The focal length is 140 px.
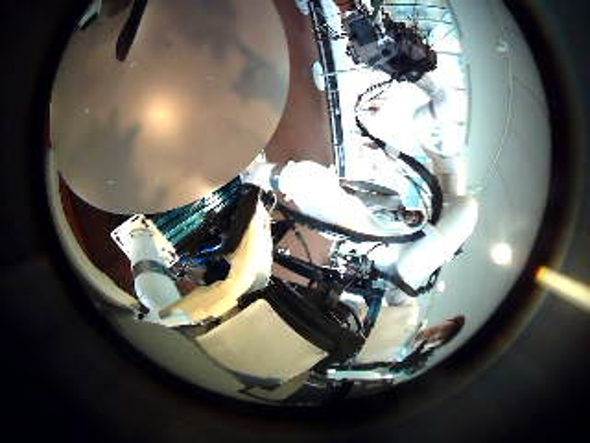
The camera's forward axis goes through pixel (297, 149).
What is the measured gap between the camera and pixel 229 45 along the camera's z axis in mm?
323

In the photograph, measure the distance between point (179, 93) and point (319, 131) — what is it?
2.617 metres

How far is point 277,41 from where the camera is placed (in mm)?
491

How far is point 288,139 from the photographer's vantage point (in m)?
1.909

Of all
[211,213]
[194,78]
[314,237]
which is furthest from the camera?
[314,237]

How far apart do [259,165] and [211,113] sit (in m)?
0.245

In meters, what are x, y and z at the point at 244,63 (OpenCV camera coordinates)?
(-0.166, -0.271, 0.378)

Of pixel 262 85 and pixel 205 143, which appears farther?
pixel 262 85

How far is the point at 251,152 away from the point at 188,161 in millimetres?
193

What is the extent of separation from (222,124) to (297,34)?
255.4cm

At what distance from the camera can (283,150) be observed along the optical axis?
181.1 centimetres

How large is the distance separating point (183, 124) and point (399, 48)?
49.2cm

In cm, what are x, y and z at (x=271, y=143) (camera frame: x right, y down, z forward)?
(-30.0, -8.1, 163.7)

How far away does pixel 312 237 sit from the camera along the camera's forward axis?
8.686 ft

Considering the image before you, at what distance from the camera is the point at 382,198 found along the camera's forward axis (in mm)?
1255

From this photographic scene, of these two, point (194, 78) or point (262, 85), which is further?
point (262, 85)

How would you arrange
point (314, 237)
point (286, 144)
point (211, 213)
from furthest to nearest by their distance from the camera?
1. point (314, 237)
2. point (286, 144)
3. point (211, 213)

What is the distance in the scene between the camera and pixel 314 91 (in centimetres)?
251.9

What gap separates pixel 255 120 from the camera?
0.437m

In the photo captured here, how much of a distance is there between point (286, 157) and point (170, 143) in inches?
65.65

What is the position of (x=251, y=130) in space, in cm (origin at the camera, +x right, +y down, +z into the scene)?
(-14.4, -6.3, 42.8)

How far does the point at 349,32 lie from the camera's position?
170 mm

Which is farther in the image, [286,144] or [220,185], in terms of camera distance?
[286,144]
